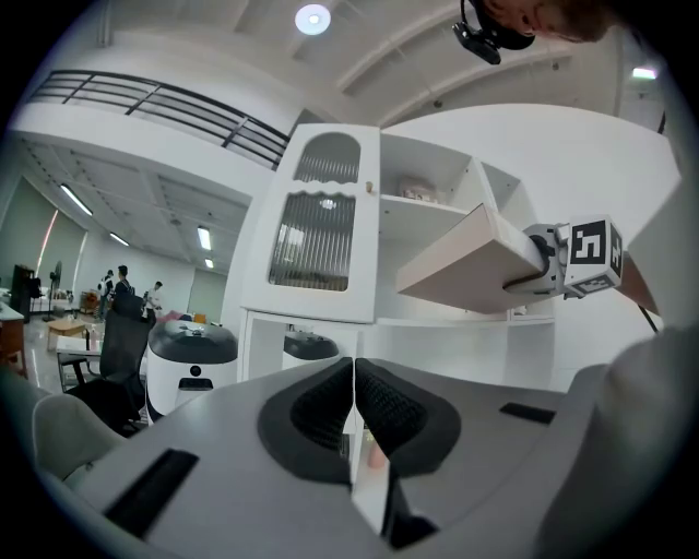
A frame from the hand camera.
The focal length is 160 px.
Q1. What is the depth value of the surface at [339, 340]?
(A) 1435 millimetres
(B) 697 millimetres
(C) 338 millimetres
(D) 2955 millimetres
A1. (A)

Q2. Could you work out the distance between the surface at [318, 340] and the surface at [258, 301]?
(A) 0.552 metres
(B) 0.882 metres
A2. (B)

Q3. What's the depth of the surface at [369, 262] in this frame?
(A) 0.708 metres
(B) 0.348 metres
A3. (B)

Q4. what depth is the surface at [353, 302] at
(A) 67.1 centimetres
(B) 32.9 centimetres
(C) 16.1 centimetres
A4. (B)

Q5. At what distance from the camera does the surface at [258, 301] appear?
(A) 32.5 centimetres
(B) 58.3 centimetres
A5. (A)

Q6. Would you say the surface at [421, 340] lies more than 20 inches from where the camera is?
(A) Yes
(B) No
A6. (A)

